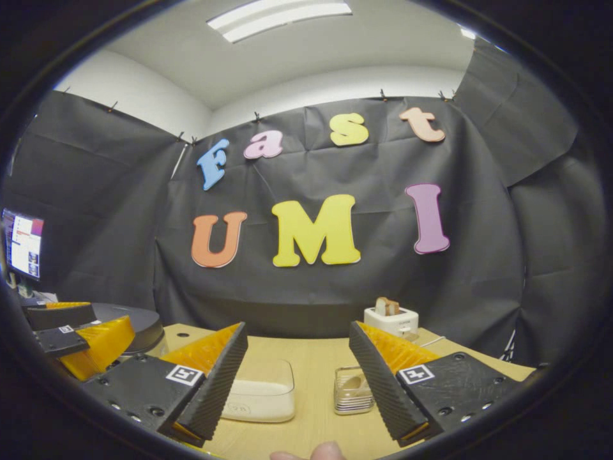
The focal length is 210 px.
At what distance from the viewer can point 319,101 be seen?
1.39 metres

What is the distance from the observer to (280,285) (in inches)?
32.28

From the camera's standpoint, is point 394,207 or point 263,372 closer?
point 263,372

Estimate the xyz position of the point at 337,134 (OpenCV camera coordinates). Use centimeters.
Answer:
(15.9, -54.6, 95.4)

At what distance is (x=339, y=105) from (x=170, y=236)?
1303mm

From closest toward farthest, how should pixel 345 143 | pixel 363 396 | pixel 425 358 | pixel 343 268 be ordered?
1. pixel 425 358
2. pixel 363 396
3. pixel 343 268
4. pixel 345 143

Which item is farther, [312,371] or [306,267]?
[306,267]

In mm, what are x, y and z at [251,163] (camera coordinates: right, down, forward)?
(-292, -414, 1069)

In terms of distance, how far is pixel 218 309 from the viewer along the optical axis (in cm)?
85.8

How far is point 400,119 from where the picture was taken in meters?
0.88

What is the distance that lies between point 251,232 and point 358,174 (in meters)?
0.56

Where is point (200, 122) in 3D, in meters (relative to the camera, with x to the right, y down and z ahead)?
(-1.063, -1.295, 1.718)

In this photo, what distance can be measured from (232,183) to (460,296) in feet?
4.05

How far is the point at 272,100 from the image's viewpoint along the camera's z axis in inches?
62.00

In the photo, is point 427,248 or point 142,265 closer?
point 427,248

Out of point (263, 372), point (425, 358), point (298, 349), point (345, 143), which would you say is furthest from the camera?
point (345, 143)

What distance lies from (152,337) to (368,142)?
1.11 m

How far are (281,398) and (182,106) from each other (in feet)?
7.99

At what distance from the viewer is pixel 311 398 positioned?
1.023 feet

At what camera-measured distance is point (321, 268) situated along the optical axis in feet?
2.63

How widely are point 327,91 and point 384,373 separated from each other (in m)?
1.95

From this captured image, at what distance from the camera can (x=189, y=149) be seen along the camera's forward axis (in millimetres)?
1299

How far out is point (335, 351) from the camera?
60.6 centimetres
